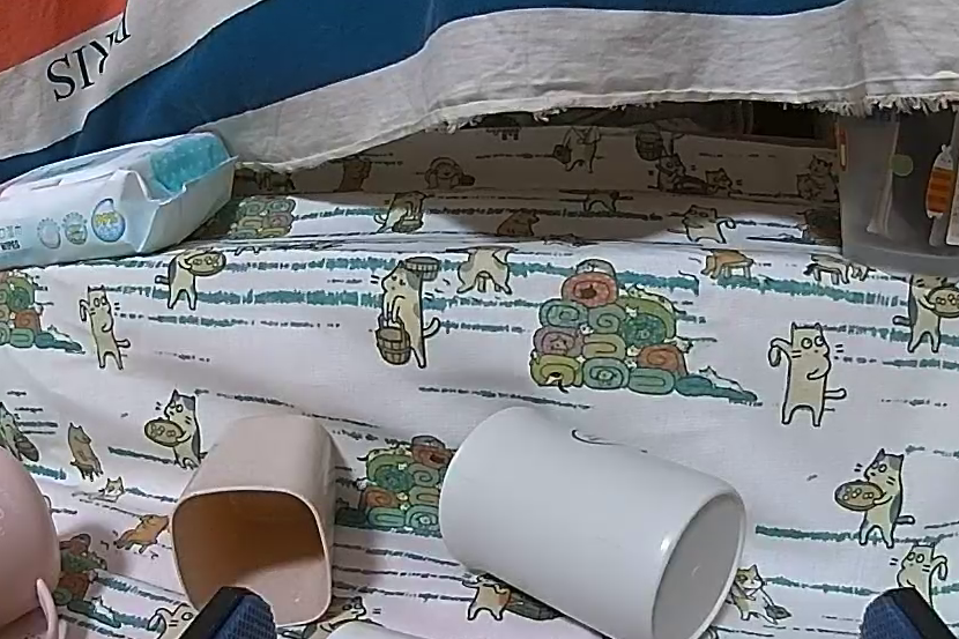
**Imagine looking back at the camera from the far side of the scene. Would the white cup at (x=630, y=543) be on your left or right compared to the baby wipes pack?**
left

**If a cover slid in from the right edge of the image, would the baby wipes pack be hidden after or before the white cup at (x=630, y=543)?**
after

